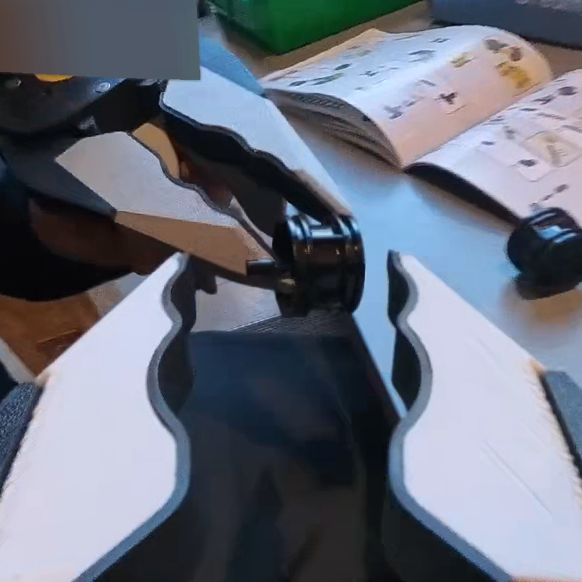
As the crow flies, the open instruction booklet at 559,150 to pixel 481,388 is 233 mm.
As the crow flies, pixel 185,163 to pixel 329,552 is 164 mm.
As the crow flies, pixel 406,269 to pixel 188,545 is 78 mm.
